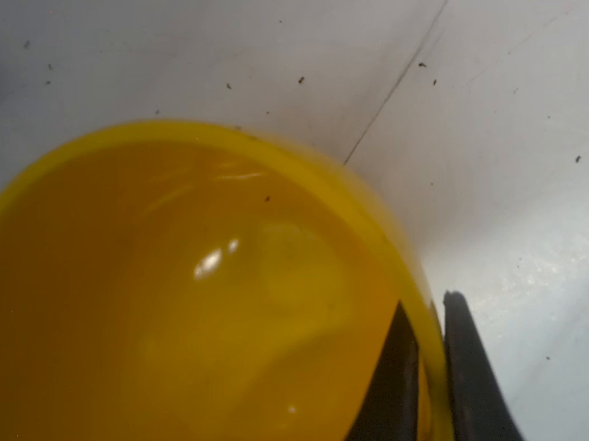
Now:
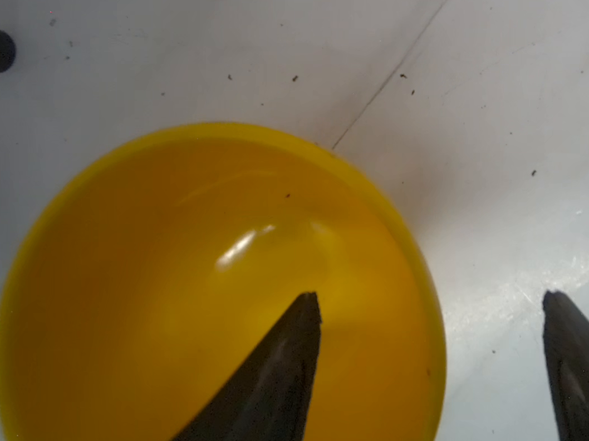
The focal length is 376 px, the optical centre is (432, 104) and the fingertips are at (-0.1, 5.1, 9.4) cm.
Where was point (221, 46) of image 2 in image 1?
[215, 53]
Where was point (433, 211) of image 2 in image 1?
[466, 212]
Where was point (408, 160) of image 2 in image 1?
[435, 158]
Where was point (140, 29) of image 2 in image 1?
[121, 40]
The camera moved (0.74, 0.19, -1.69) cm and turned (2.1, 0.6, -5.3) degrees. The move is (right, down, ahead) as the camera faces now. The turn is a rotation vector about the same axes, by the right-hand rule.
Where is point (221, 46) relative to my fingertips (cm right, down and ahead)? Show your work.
In image 1: (215, 53)
Lens distortion: small
Corrected for the turn = (215, 53) rotated by (-2.1, -0.6, 5.3) degrees = (216, 47)
Parallax in x = 216 - 221 = -5 px, too small to triangulate
Depth by eye ~ 14.8 cm
Right of the camera ~ -8.3 cm
Down from the camera ~ -2.1 cm
Offset = (right, down, depth) - fingertips = (-8.3, -2.1, 14.8) - (-0.1, 5.1, 9.4) = (-8.2, -7.2, 5.4) cm
Between the fingers? no
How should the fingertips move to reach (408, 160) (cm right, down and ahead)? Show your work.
In image 1: (435, 158)
Lens distortion: small
Corrected for the turn = (435, 158) rotated by (-2.1, -0.6, 5.3) degrees = (425, 172)
Parallax in x = 425 - 408 = 17 px
Pixels from centre = 425 - 432 = -7 px
Depth = (focal length * move right - pixels from centre * move ahead) / parallax = (376 * 0.74 - (-7) * (-1.69)) / 17 = (278.24 - 11.83) / 17 = 266.41 / 17 = 15.7 cm
Right of the camera = (x - centre x) * depth / focal length = (408 - 432) * 15.7 / 376 = -1.0 cm
Down from the camera = (y - centre y) * depth / focal length = (160 - 104) * 15.7 / 376 = 2.3 cm
Offset = (right, down, depth) - fingertips = (-1.0, 2.3, 15.7) - (-0.1, 5.1, 9.4) = (-0.9, -2.8, 6.3) cm
Between the fingers? no
